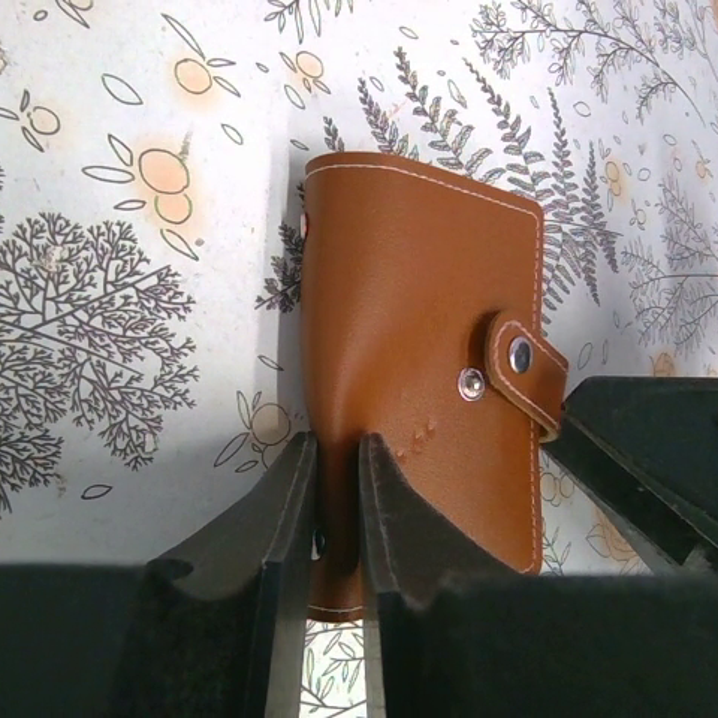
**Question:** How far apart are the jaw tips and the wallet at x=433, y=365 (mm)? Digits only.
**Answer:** 31

